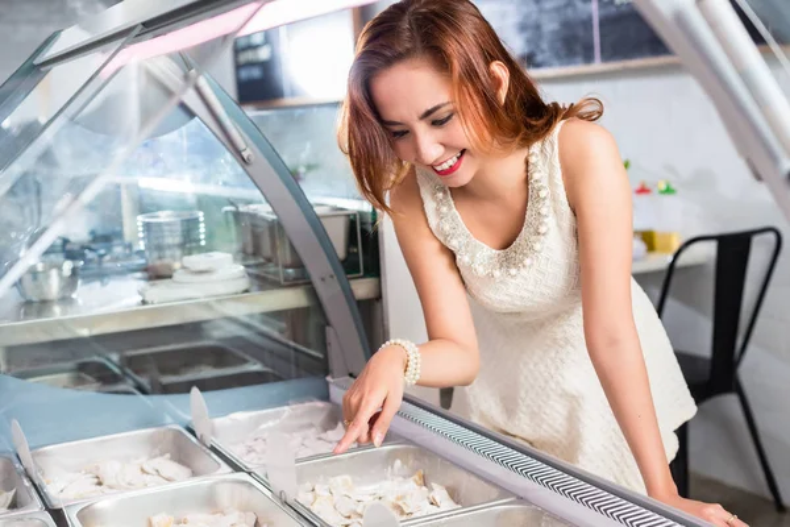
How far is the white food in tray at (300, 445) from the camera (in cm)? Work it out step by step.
Opposite edges: (235, 453), (344, 431)
Actual size ≈ 23.0 cm
Apparent size = sqrt((344 - 235)^2 + (453 - 431)^2) = 111 px
Focal length ≈ 930 px
Distance from the camera = focal length * actual size / apparent size = 930 * 23.0 / 111 = 192.7 cm
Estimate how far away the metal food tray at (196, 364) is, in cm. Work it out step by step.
Opposite edges: (120, 355), (272, 374)
Actual size ≈ 34.9 cm
Apparent size = sqrt((272 - 120)^2 + (374 - 355)^2) = 153 px
Distance from the camera = focal length * actual size / apparent size = 930 * 34.9 / 153 = 212.1 cm
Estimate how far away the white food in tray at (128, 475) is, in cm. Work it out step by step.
Opposite edges: (49, 491), (186, 466)
Actual size ≈ 26.7 cm
Apparent size = sqrt((186 - 49)^2 + (491 - 466)^2) = 139 px
Distance from the camera = focal length * actual size / apparent size = 930 * 26.7 / 139 = 178.6 cm
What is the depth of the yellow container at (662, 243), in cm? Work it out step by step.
Opposite edges: (640, 235), (679, 238)
Actual size ≈ 16.8 cm
Apparent size = sqrt((679 - 640)^2 + (238 - 235)^2) = 39 px
Distance from the camera = focal length * actual size / apparent size = 930 * 16.8 / 39 = 400.6 cm
